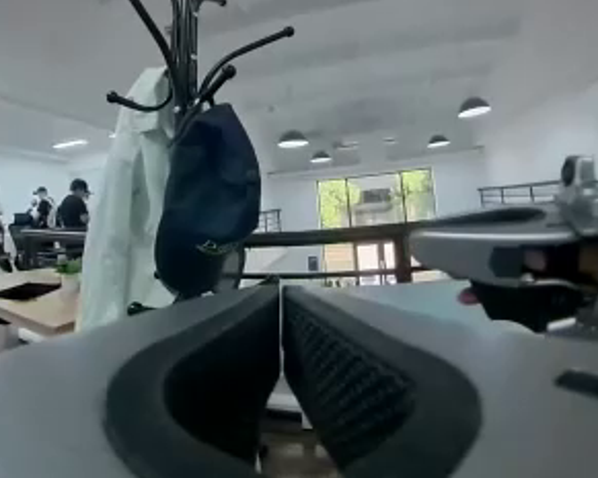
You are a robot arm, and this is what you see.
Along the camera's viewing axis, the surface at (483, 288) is 19.8cm out.
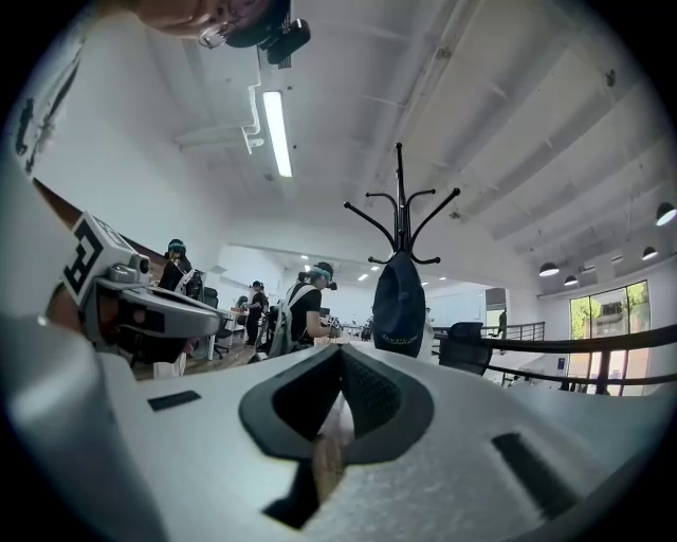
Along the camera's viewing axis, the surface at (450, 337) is 112.7cm out.
